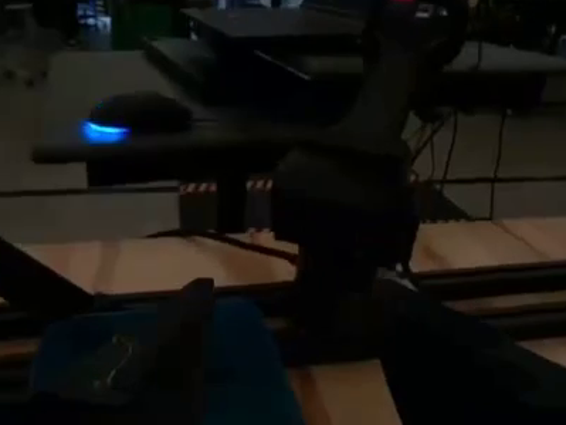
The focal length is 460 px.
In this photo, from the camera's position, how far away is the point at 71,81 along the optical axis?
713 mm

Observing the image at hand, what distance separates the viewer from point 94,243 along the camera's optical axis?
0.436 m

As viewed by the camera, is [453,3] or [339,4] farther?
[339,4]

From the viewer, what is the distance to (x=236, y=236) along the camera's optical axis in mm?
466

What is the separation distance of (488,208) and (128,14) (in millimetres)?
2520

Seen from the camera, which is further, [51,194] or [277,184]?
[51,194]

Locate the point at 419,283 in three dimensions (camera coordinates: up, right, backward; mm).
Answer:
(-59, 113, -393)

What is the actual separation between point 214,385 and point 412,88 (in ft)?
0.823

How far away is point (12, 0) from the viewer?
368.6 cm

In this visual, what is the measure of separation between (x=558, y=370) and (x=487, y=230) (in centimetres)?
48.9

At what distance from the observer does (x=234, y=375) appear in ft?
0.856

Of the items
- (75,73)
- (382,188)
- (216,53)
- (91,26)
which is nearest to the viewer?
(382,188)

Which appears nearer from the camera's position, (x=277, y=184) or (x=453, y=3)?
(x=277, y=184)

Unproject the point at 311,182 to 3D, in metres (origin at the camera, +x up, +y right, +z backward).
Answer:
(0.018, 0.016, -0.278)

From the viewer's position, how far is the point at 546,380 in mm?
64

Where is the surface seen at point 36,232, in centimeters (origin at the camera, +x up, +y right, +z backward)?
(-8.1, -101.3, -181.8)

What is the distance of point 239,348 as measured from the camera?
0.269 metres

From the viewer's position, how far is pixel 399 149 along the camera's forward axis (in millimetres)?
281

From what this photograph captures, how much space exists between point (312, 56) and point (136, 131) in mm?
239

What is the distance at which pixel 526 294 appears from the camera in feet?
1.355

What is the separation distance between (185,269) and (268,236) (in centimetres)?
9.7

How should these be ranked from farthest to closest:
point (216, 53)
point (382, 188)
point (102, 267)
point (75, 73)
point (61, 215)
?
point (61, 215), point (75, 73), point (216, 53), point (102, 267), point (382, 188)

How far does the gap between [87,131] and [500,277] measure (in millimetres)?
455
